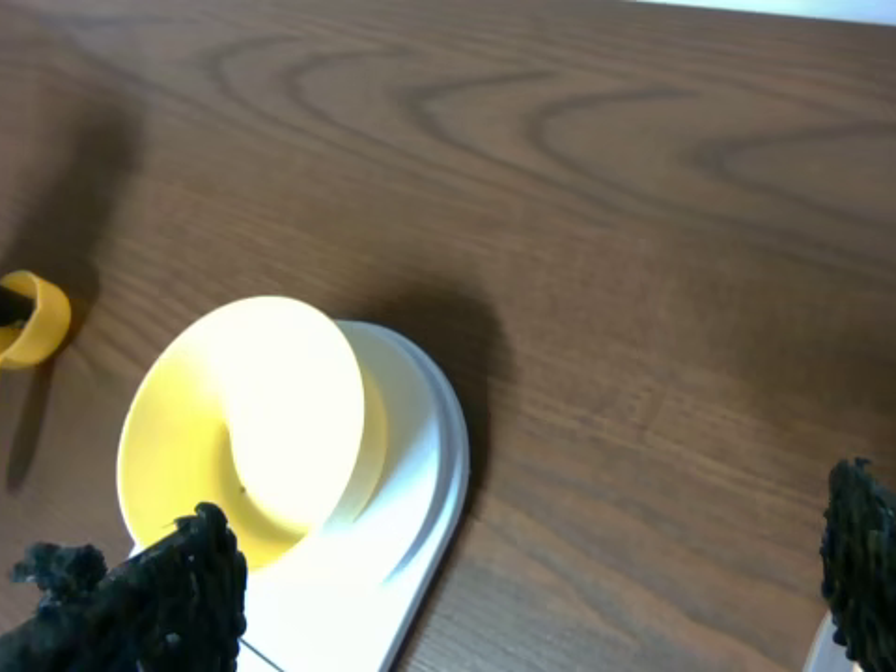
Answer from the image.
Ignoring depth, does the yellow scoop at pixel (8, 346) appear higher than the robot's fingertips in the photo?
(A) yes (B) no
(A) yes

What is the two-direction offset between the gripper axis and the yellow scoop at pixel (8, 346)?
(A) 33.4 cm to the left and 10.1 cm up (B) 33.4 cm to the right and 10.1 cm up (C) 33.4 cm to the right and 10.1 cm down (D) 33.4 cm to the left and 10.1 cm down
(D) 33.4 cm to the left and 10.1 cm down

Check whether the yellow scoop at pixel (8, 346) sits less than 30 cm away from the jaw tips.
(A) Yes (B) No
(B) No

